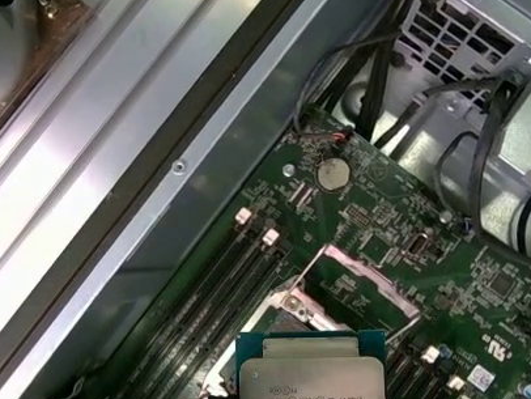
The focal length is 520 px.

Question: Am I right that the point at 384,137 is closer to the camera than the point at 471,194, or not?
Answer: no

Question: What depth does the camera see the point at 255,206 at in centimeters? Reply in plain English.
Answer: The estimated depth of the point at 255,206 from the camera is 32.3 cm.

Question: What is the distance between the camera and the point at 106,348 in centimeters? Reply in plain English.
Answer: The depth at the point at 106,348 is 31.4 cm.

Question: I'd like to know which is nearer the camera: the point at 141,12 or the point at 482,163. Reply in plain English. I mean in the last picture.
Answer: Out of the point at 141,12 and the point at 482,163, closest to the camera is the point at 482,163.

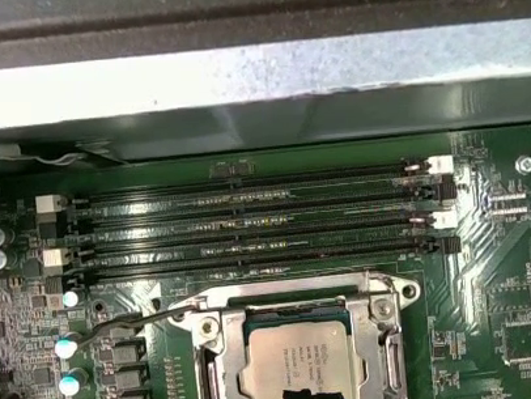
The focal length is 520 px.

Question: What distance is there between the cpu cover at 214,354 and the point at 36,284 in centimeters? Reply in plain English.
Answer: The point at 36,284 lies at a distance from the cpu cover at 214,354 of about 7.8 cm.

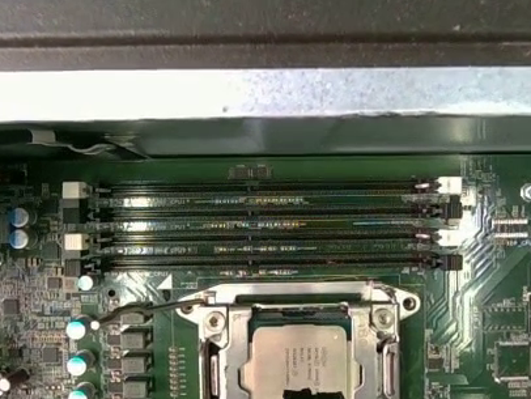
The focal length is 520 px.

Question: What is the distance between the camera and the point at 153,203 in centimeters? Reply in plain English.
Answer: The depth of the point at 153,203 is 21.8 cm.

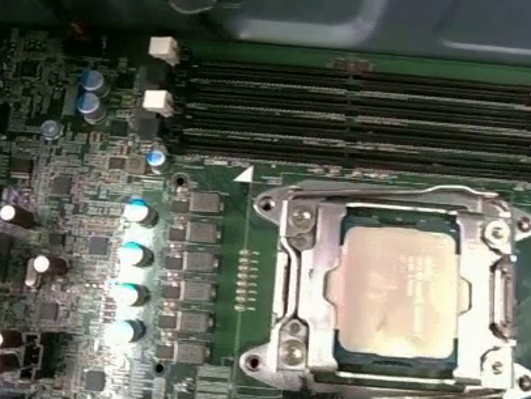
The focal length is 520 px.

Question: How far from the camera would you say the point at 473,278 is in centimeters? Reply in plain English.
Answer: From the viewpoint of this photo, the point at 473,278 is 17.5 cm away.

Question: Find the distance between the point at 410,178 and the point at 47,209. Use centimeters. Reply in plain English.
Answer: The distance of the point at 410,178 from the point at 47,209 is about 13.2 cm.

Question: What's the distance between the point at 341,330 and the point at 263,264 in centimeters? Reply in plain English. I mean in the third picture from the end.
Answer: The point at 341,330 and the point at 263,264 are 4.0 cm apart.

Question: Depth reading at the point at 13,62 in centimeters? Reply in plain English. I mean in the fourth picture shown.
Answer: The point at 13,62 is at a depth of 20.1 cm.

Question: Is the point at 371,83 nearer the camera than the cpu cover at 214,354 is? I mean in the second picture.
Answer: yes

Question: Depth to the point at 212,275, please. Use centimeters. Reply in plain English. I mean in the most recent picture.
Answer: Measured from the camera, the point at 212,275 is 18.3 cm away.

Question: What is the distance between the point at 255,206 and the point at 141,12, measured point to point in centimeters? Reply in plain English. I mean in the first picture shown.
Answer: In the real scene, the point at 255,206 and the point at 141,12 are separated by 15.4 cm, point to point.

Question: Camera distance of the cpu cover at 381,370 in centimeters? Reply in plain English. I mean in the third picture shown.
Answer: Seen from the camera, the cpu cover at 381,370 lies at a depth of 21.1 cm.

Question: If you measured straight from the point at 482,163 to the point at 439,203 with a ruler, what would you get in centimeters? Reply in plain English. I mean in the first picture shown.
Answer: The distance separating the point at 482,163 and the point at 439,203 is roughly 6.7 cm.

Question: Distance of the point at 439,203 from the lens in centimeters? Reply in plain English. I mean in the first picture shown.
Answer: Seen from the camera, the point at 439,203 lies at a depth of 31.6 cm.

